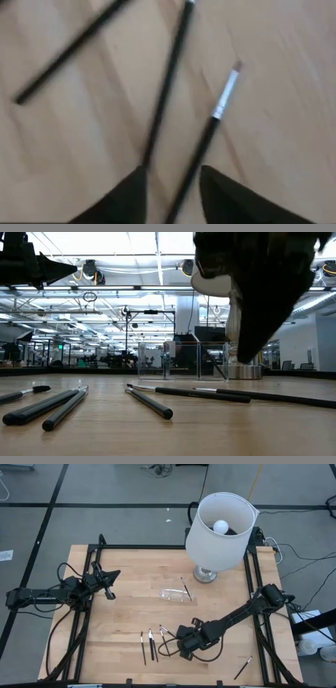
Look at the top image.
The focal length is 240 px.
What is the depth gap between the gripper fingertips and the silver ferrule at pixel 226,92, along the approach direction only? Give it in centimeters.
4.4
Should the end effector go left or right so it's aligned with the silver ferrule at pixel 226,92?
right
